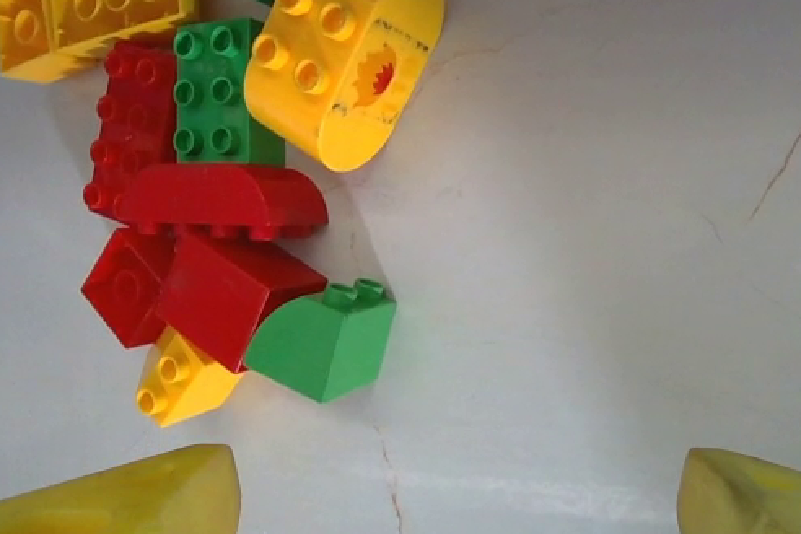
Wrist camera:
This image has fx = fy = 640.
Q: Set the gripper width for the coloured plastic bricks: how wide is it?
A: 2.3 cm.
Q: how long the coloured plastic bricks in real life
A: 7.0 cm.
